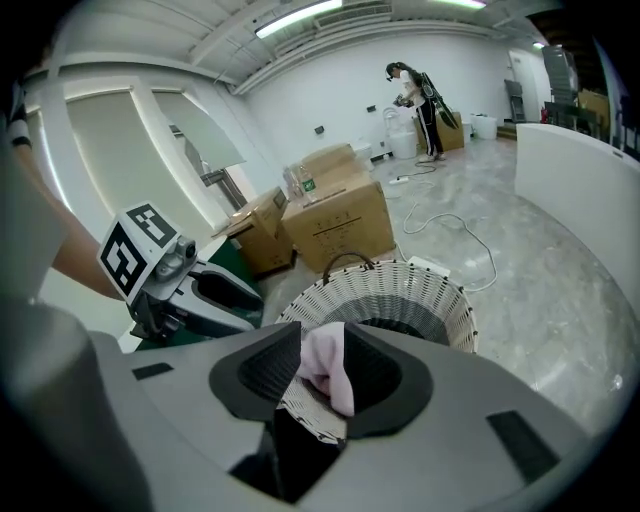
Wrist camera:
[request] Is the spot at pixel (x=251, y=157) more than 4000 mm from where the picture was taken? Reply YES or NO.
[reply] NO
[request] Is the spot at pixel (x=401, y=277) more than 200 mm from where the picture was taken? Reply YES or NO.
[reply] YES
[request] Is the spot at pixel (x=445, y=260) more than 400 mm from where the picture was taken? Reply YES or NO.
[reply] YES
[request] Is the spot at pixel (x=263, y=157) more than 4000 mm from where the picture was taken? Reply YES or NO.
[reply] NO
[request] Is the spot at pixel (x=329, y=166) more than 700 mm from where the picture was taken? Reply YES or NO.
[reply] YES
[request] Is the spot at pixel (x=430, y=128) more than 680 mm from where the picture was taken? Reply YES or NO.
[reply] YES
